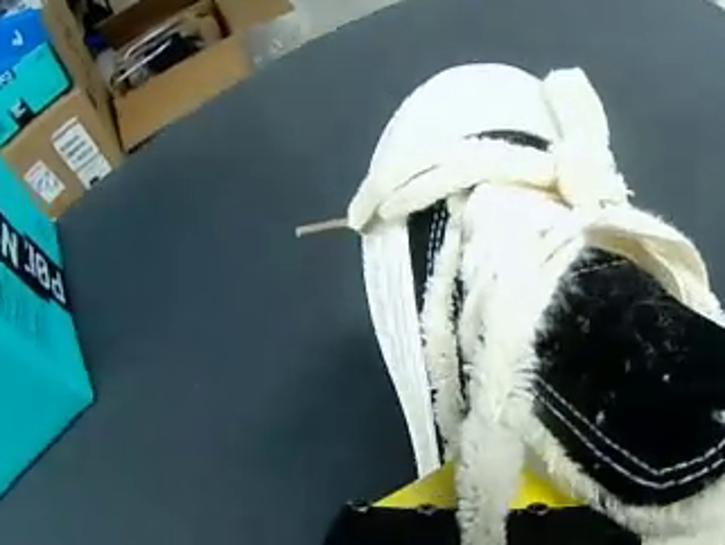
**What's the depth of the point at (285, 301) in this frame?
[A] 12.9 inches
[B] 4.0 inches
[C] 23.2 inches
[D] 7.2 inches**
A

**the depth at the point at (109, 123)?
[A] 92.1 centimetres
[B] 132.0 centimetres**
B

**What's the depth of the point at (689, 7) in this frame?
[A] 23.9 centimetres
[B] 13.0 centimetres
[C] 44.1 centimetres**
C

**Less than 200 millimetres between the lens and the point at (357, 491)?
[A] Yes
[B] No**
B

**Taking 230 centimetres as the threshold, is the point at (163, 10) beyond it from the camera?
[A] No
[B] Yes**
A

